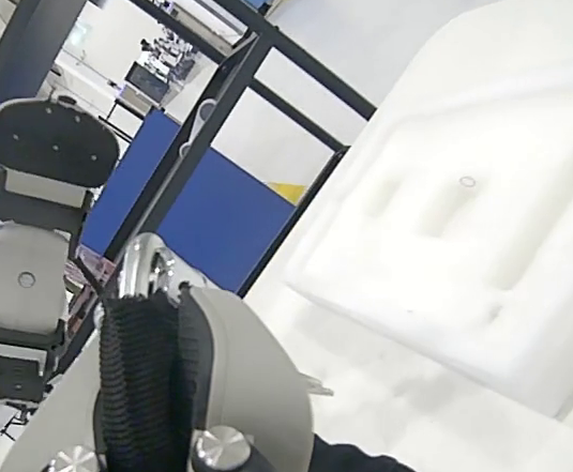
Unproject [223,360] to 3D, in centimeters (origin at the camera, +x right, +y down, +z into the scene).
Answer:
(-1.2, 2.3, 9.4)

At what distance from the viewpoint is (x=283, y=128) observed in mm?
3318

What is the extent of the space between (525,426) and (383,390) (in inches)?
4.66

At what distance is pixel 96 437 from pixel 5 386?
0.647ft

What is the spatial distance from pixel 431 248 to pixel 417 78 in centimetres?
34.1

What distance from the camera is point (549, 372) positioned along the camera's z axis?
0.902ft

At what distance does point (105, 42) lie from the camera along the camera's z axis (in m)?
5.500

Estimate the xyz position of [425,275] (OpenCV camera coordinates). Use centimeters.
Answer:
(9.3, 2.8, 38.2)

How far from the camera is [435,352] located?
12.73 inches

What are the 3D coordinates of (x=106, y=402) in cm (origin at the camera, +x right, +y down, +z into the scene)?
(-3.5, 3.2, 9.2)

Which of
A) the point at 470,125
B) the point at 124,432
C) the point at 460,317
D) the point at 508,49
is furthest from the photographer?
the point at 508,49

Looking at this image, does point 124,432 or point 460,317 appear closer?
point 124,432

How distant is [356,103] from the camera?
3.106ft

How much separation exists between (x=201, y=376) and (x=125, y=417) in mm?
17

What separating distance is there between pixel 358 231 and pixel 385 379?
0.472 feet

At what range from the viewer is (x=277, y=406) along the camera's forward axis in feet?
0.304

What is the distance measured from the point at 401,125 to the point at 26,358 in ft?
1.385

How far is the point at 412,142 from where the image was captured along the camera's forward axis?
0.507 meters

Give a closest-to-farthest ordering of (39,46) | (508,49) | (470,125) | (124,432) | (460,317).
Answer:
1. (124,432)
2. (460,317)
3. (470,125)
4. (508,49)
5. (39,46)

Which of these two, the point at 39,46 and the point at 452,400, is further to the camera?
the point at 39,46

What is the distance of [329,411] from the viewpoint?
43.0cm

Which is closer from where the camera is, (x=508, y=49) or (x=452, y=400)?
(x=452, y=400)

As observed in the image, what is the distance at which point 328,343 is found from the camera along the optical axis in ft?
1.613
